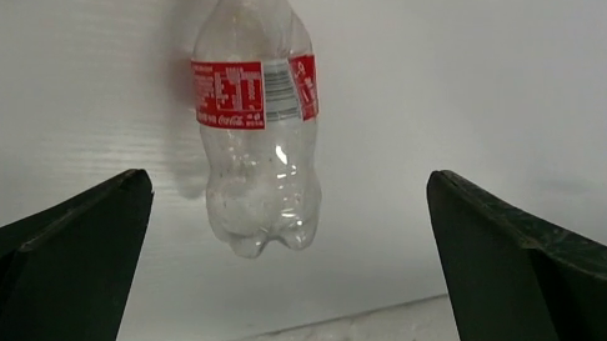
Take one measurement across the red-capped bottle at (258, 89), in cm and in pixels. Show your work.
Real size ≈ 5.9 cm
Edge pixels: (195, 96), (316, 84)
Apparent size = √((316 − 195)² + (96 − 84)²) = 122 px
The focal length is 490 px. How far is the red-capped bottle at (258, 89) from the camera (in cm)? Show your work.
Distance = focal length × real size / apparent size = 490 × 5.9 / 122 = 23.7 cm
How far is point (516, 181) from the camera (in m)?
0.455
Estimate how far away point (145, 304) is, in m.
0.282
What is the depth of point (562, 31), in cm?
42.1
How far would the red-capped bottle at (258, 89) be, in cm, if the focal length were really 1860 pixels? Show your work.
Distance = focal length × real size / apparent size = 1860 × 5.9 / 122 = 90.0 cm
